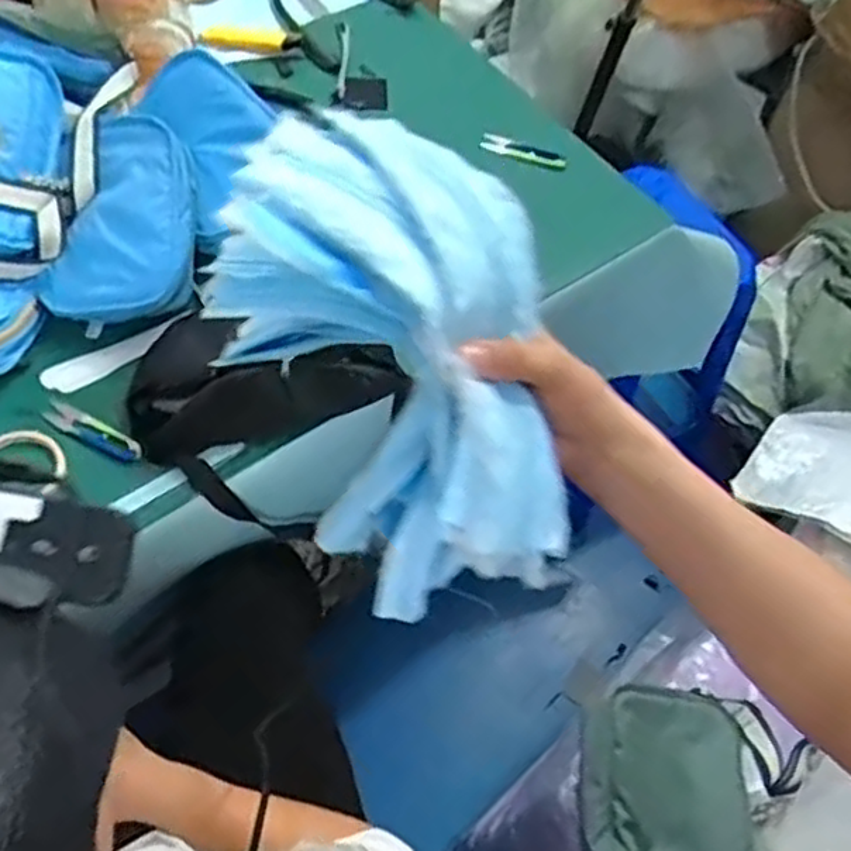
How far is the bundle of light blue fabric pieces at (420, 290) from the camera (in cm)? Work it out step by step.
Opposite edges: (344, 109), (410, 623)
Real span ≈ 29.4 cm
Span in the image = sqrt((410 - 344)^2 + (623 - 109)^2) = 518 px
Focal length ≈ 880 px
Depth = focal length * real span / span in the image = 880 * 29.4 / 518 = 49.9 cm
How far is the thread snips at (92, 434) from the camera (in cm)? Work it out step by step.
Opposite edges: (47, 409), (141, 458)
Real span ≈ 10.7 cm
Span in the image = sqrt((141 - 47)^2 + (458 - 409)^2) = 106 px
Depth = focal length * real span / span in the image = 880 * 10.7 / 106 = 88.8 cm
